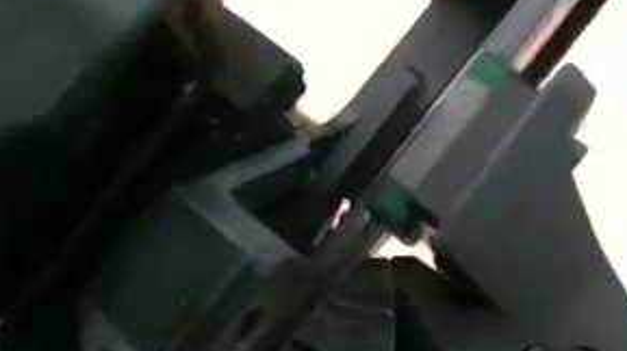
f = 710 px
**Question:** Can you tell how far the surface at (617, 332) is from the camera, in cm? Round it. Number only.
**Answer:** 10

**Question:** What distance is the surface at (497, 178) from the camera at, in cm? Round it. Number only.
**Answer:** 9

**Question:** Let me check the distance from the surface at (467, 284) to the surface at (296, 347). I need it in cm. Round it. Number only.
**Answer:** 3

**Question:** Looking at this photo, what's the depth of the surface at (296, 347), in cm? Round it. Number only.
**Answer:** 7

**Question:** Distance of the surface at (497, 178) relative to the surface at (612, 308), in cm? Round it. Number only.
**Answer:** 3

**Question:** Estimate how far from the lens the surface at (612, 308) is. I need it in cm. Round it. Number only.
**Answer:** 10

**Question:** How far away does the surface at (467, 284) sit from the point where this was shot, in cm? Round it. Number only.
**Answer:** 9

